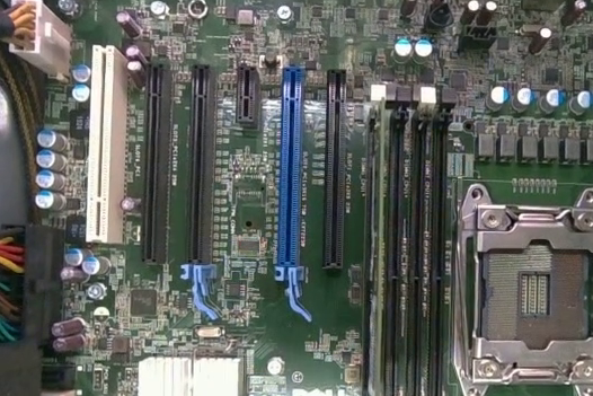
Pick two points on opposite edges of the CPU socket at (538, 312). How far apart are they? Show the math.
True size ≈ 8.3 cm
Edge pixels: (538, 207), (538, 384)
Apparent size = 384 - 207 = 177 px
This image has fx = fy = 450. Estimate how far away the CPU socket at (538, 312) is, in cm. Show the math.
Distance = focal length * true size / apparent size = 450 * 8.3 / 177 = 21.1 cm
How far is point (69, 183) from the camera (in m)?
0.20
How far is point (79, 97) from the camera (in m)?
0.20
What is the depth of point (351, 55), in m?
0.21
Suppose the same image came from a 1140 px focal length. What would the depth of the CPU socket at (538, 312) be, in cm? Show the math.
Distance = focal length * true size / apparent size = 1140 * 8.3 / 177 = 53.5 cm
